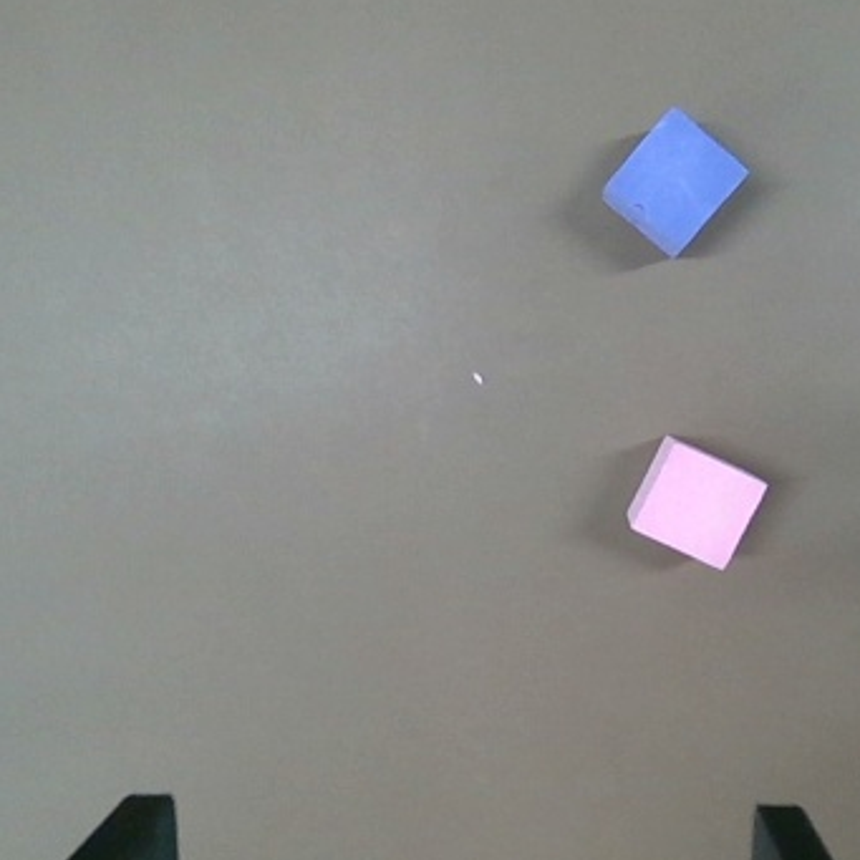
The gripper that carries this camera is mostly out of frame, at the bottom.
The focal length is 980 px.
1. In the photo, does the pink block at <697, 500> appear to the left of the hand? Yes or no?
No.
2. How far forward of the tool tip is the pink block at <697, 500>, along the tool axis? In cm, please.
The pink block at <697, 500>: 43.2 cm.
